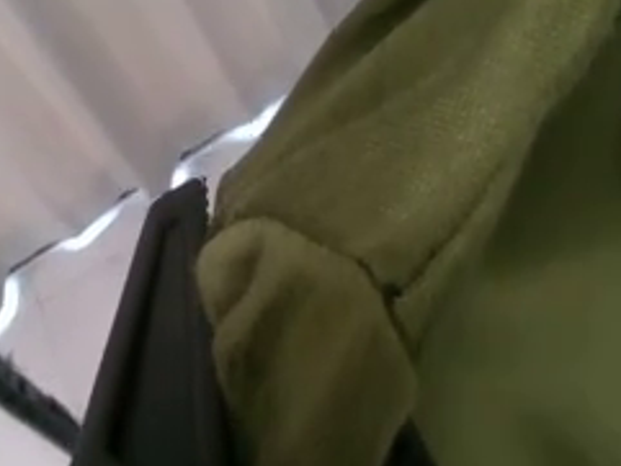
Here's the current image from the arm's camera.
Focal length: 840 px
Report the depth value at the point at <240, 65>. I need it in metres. roughly 1.59 meters
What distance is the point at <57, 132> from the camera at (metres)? roughly 1.48 meters
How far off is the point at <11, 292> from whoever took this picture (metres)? roughly 1.61 meters
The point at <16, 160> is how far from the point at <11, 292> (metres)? roughly 0.29 meters
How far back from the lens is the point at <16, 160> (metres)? roughly 1.48 meters
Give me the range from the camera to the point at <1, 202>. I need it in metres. roughly 1.52 meters
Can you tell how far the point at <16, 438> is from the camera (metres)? roughly 1.41 meters
